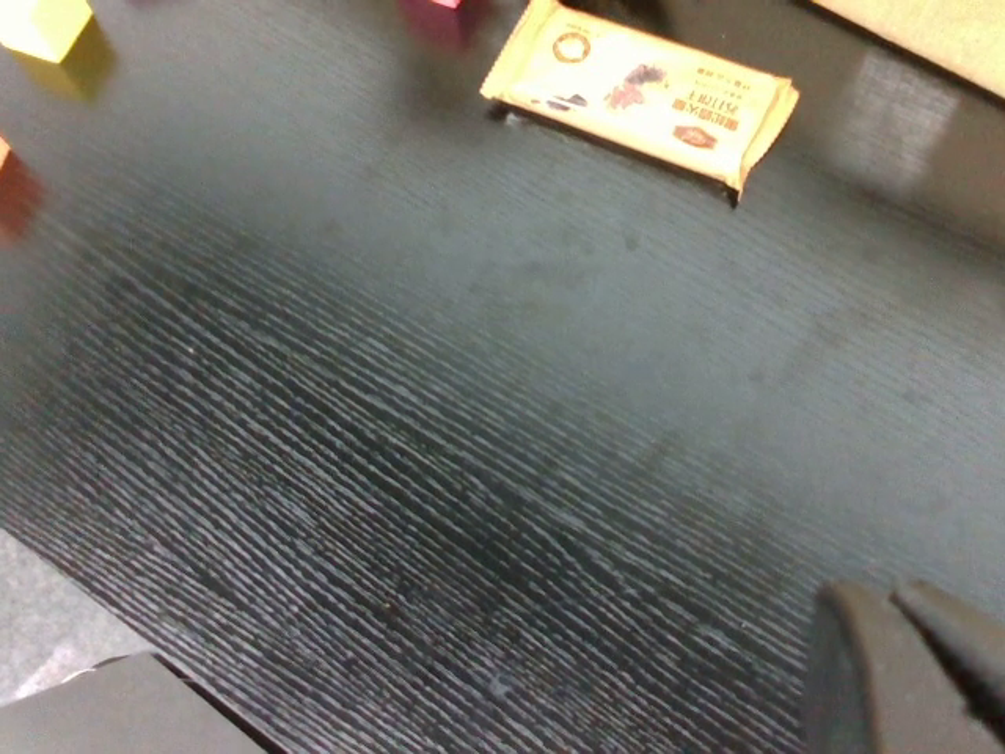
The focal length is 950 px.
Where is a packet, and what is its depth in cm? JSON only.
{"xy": [707, 113], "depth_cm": 45.2}
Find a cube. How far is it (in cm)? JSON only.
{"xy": [43, 30], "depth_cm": 48.3}
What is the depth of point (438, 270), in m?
0.447
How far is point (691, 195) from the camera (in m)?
0.454
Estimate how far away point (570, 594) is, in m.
0.393
